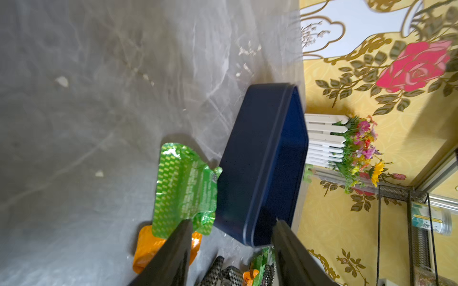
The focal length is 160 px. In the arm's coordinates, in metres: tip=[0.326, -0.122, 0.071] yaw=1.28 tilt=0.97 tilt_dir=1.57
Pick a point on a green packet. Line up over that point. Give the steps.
Green packet: at (185, 190)
Going straight down, the gripper lands at: (181, 201)
Error right in the picture: about 0.006 m
Error up in the picture: about 0.006 m
Picture right, in the arm's axes = (cos(yaw), sin(yaw)) = (cos(1.28), sin(1.28)) = (0.287, 0.958)
Picture up, in the arm's axes = (-sin(yaw), cos(yaw)) = (-0.958, 0.287)
Move = error right * picture right + error up * picture up = 0.006 * (0.287, 0.958) + 0.006 * (-0.958, 0.287) = (-0.004, 0.007) m
New position = tip + move = (0.326, -0.122) + (-0.004, 0.007) = (0.322, -0.115) m
Distance to move = sqrt((-0.004)^2 + 0.007^2) = 0.008 m
Lined up to begin with (within 0.02 m)? 0.008 < 0.02, so yes
